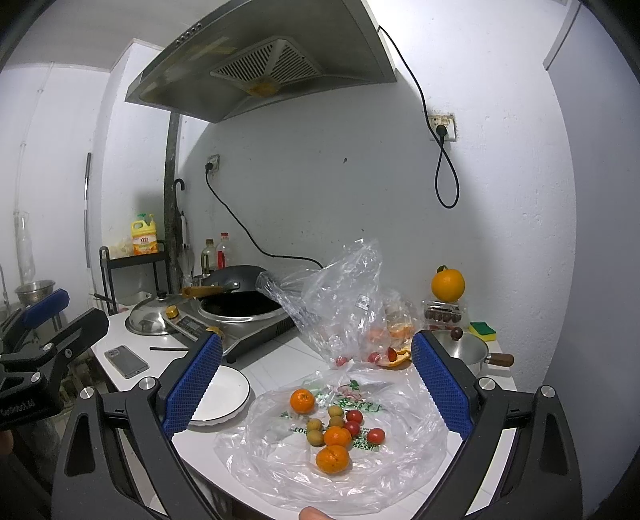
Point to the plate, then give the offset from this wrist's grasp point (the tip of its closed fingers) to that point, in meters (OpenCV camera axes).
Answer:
(227, 394), offset (-0.173, 0.223, 0.281)

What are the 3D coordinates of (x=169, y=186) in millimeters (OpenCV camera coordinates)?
(-808, -416, 1146)

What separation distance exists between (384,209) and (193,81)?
84.6 cm

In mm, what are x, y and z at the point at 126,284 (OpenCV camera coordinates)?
(-1088, 128, 1104)

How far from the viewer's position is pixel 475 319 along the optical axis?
2.165 ft

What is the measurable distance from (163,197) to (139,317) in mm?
862

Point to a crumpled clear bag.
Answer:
(341, 295)

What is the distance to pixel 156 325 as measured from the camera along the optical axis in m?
0.68

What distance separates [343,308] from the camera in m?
0.55

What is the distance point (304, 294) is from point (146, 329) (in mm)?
567

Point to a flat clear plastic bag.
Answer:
(399, 471)

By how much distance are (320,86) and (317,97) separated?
0.164ft

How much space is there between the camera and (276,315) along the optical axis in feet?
2.09

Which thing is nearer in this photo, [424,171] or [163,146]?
[424,171]

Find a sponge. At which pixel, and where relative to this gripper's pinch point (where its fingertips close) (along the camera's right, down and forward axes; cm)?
(481, 330), offset (50.2, 17.1, 47.6)

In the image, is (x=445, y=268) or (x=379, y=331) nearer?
(x=379, y=331)

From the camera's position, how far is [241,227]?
40.75 inches

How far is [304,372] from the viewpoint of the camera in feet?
1.70

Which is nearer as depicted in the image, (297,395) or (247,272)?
(297,395)

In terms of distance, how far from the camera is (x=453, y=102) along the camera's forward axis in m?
0.59

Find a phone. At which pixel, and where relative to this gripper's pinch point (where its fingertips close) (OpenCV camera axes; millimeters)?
(127,361), offset (-480, 216, 321)

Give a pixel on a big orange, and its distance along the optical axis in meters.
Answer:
(449, 284), 0.575 meters

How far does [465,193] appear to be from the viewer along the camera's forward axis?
634 mm
